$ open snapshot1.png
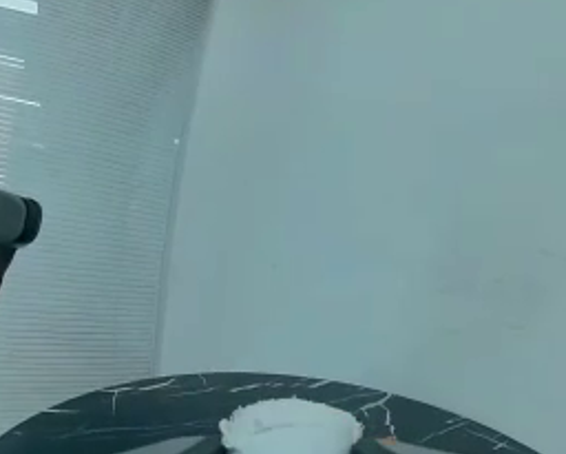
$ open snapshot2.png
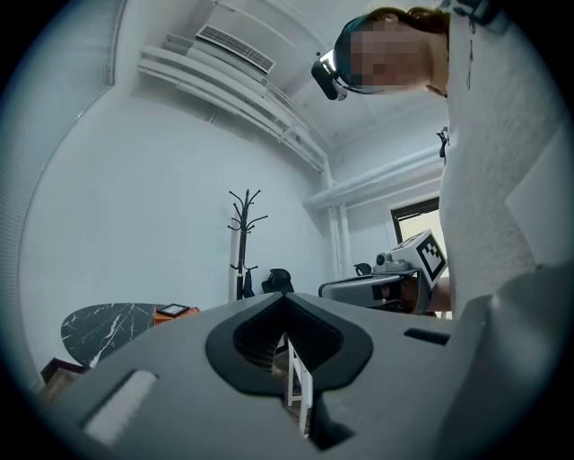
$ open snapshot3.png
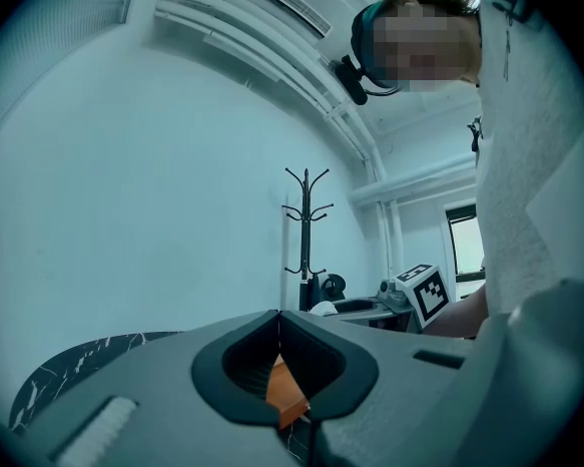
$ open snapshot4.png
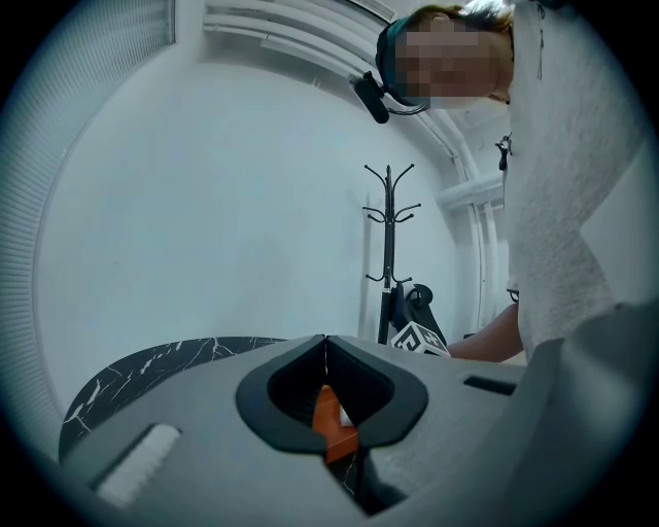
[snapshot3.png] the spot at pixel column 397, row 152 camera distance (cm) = 190
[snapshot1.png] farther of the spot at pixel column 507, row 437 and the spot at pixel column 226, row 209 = spot at pixel column 226, row 209
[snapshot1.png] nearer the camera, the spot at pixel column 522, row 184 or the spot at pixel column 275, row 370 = spot at pixel column 522, row 184
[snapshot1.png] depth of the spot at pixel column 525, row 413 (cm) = 47
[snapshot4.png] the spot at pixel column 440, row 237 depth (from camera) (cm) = 149
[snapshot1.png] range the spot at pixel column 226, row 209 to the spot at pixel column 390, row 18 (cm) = 90
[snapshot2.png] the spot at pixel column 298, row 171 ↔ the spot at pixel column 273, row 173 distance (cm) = 67
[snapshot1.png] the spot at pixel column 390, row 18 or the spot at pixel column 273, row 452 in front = spot at pixel column 273, row 452
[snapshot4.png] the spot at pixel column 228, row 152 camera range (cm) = 66
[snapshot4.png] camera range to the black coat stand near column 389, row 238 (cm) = 83
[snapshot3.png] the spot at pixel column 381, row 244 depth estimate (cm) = 182
